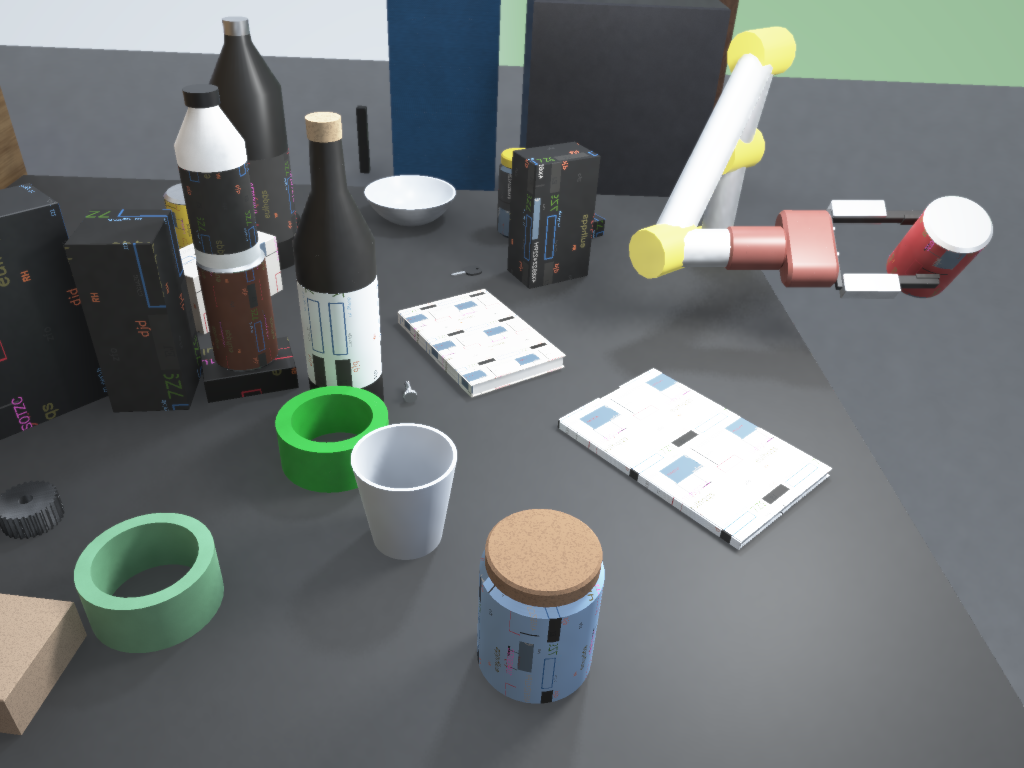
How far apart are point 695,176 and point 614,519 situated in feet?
1.453

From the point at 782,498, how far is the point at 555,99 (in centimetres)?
144.5

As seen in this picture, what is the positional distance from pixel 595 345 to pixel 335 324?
0.343m

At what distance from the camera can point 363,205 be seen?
1.301m

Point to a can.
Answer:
(240,315)

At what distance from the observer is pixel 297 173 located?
3354 millimetres

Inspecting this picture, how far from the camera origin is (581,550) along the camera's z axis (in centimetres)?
54.0

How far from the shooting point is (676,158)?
2.039 meters

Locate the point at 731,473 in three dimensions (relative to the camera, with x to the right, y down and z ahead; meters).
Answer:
(0.211, 0.086, 0.778)

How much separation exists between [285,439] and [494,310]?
35.9cm

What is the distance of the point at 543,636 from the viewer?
0.527 meters

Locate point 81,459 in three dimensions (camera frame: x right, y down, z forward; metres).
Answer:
(-0.410, 0.072, 0.768)

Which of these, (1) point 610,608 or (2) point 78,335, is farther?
(2) point 78,335

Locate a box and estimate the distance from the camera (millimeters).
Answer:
(249, 381), 853 millimeters

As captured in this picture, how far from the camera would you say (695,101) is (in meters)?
1.960

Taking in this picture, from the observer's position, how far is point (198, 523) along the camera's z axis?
640 mm

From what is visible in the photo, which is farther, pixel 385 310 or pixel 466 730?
pixel 385 310

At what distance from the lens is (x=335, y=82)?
4524 millimetres
